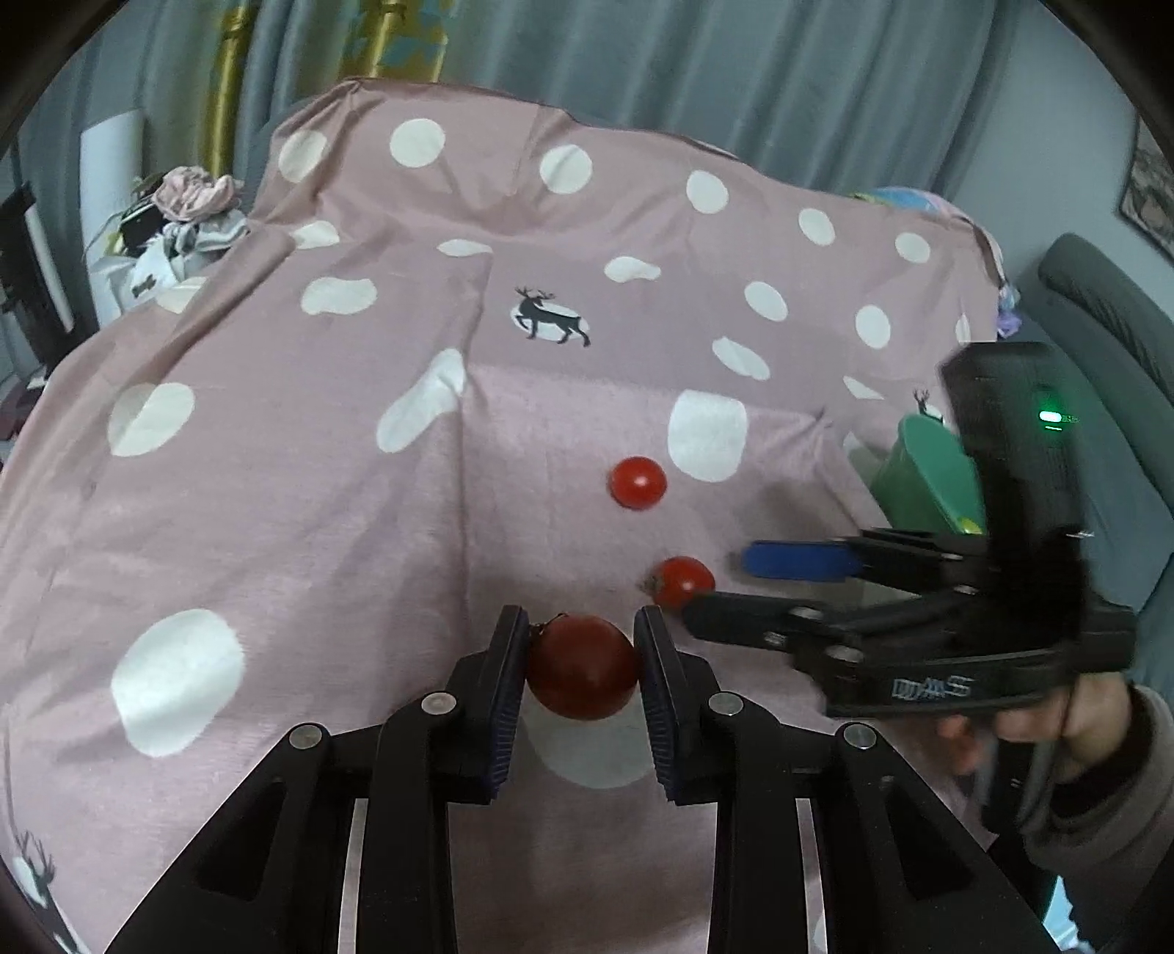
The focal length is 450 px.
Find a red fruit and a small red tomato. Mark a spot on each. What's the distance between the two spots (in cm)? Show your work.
Red fruit: pixel (679, 577), depth ≈ 19.7 cm
Small red tomato: pixel (637, 481), depth ≈ 23.8 cm
Offset in the image plane ≈ 4.7 cm
Depth offset = 23.8 − 19.7 = 4.1 cm
Straight-line distance = √(offset in the image plane² + depth offset²) = √(4.7² + 4.1²) = 6.2 cm
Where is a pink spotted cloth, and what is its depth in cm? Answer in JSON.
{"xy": [287, 492], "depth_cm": 19.1}
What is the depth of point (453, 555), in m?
0.167
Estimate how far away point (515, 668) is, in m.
0.095
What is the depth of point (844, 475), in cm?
29.0
